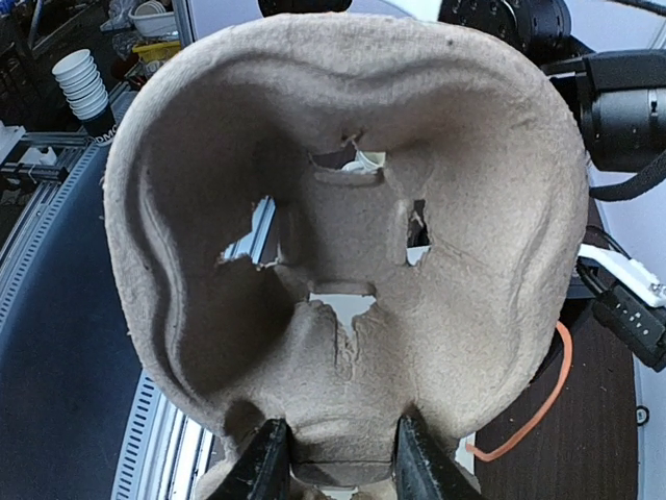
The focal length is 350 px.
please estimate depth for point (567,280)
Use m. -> 0.071
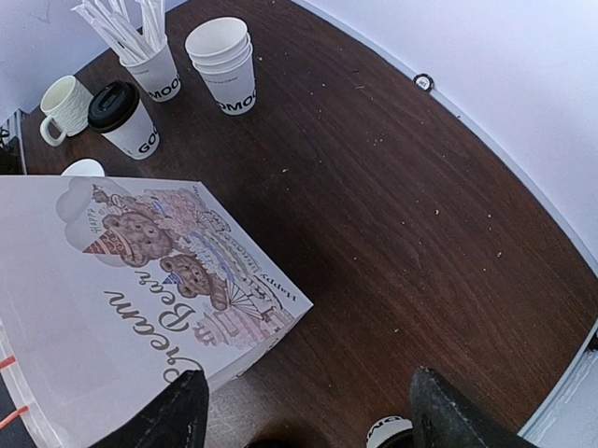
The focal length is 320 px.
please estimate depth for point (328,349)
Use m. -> 0.365
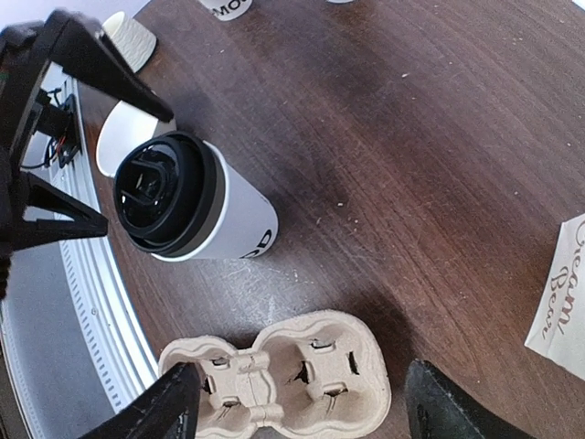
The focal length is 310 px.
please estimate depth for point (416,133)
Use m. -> 0.268
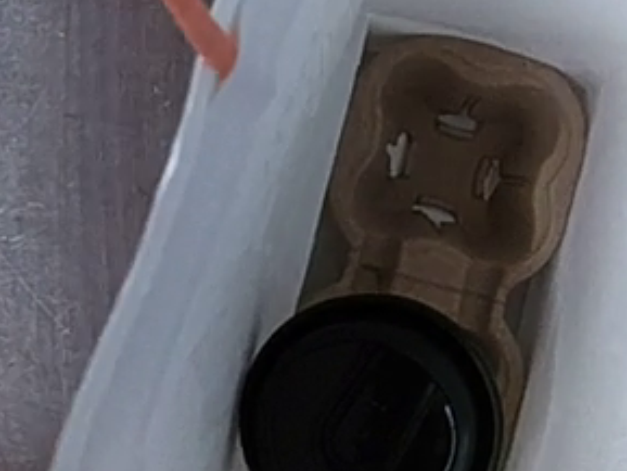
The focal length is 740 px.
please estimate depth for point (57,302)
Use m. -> 0.346
